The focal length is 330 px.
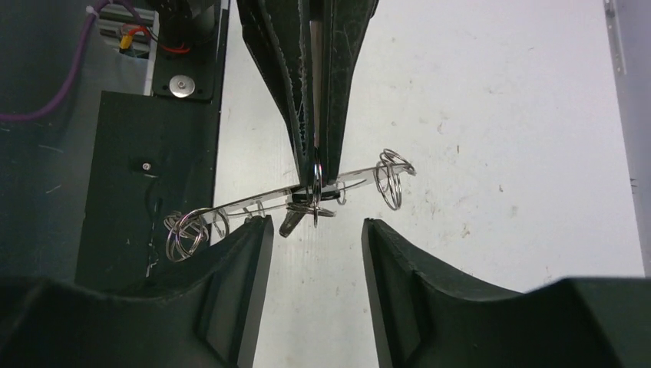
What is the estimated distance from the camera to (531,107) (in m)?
0.56

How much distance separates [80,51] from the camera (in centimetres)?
38.6

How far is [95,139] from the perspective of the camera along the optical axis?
0.37 metres

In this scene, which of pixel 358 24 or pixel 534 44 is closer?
pixel 358 24

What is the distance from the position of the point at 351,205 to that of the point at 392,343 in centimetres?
35.1

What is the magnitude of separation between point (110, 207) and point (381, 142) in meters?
0.34

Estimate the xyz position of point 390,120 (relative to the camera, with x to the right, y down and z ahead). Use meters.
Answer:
(0.097, -0.091, 0.482)

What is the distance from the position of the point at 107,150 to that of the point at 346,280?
321mm

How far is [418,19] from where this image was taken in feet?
1.73

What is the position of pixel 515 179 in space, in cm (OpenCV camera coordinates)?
(30.5, -0.7, 52.4)

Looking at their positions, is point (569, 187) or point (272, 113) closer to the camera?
point (272, 113)

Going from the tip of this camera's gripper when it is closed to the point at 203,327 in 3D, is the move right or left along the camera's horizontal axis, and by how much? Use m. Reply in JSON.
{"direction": "left", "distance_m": 0.021}

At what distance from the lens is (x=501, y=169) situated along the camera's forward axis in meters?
0.52

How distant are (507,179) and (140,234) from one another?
51.8 cm

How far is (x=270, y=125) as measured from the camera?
43.3 centimetres

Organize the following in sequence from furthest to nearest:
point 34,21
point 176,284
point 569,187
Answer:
point 569,187 → point 34,21 → point 176,284

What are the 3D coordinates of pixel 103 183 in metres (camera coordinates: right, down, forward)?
(-0.244, 0.000, 0.367)

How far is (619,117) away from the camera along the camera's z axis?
615mm

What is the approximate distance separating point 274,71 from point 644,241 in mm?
749

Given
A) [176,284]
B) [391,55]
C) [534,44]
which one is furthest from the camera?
[534,44]

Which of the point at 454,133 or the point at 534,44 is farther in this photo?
the point at 534,44

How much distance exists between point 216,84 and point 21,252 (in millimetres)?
277

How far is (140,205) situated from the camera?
37.3 cm

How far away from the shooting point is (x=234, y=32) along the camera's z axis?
0.45 meters

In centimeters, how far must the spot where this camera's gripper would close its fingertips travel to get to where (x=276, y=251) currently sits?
27.1

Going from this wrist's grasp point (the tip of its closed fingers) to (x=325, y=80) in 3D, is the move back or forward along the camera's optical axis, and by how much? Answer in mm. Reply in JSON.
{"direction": "back", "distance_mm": 42}

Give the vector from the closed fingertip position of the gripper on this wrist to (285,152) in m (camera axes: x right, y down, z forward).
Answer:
(-0.046, -0.059, 0.283)
